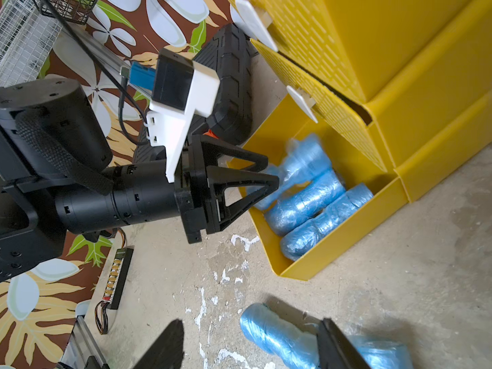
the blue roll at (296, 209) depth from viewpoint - 27.0 cm
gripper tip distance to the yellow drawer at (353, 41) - 11.8 cm
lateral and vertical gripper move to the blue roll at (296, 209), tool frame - 5.4 cm right / 3.9 cm down
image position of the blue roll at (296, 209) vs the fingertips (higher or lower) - higher
